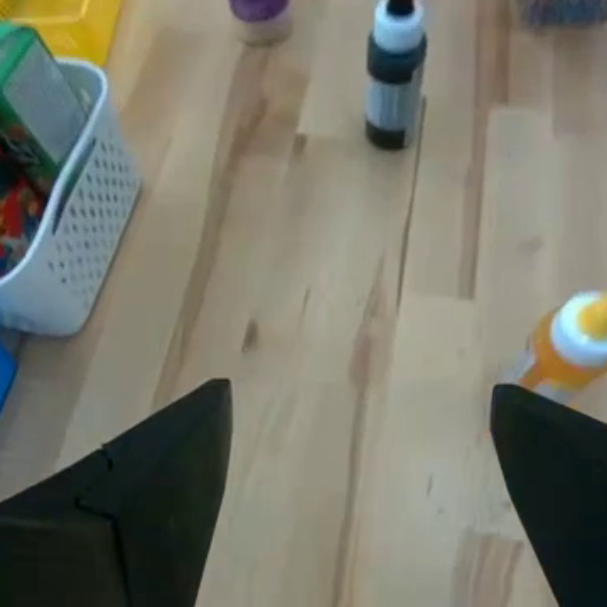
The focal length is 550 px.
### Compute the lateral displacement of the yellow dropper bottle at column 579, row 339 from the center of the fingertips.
Right: 3.7 inches.

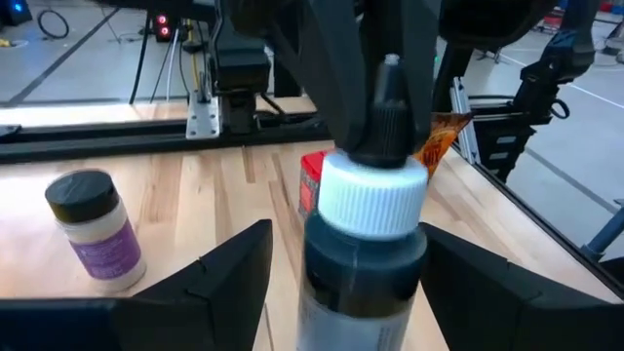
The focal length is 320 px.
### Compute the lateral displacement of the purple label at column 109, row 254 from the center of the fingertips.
Left: 7.3 inches.

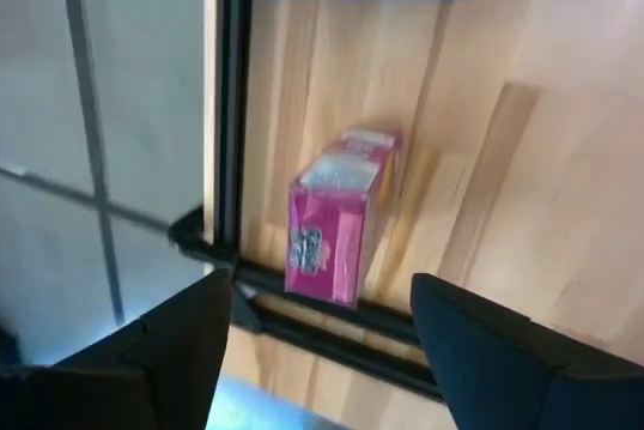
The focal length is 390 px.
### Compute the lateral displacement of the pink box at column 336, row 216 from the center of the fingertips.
Right: 0.6 inches.

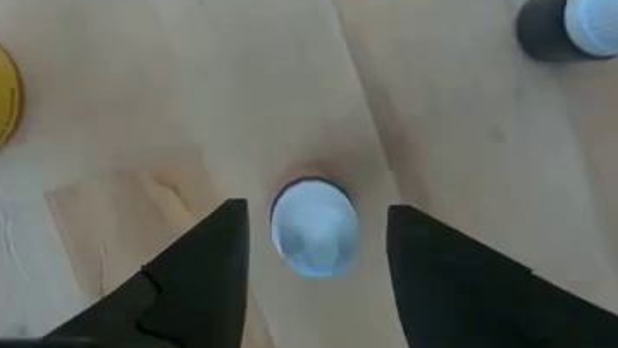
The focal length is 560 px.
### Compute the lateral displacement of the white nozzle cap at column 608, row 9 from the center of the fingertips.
Right: 2.1 inches.

